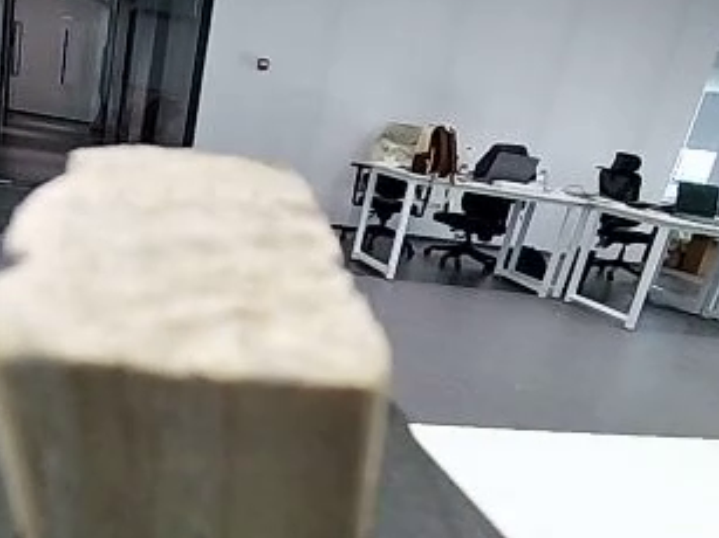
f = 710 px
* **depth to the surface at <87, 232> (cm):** 6.0
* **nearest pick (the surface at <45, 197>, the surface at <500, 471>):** surface at <45, 197>
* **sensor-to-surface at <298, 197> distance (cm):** 7.4
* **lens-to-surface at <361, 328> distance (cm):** 5.7
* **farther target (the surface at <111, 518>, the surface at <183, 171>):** surface at <183, 171>
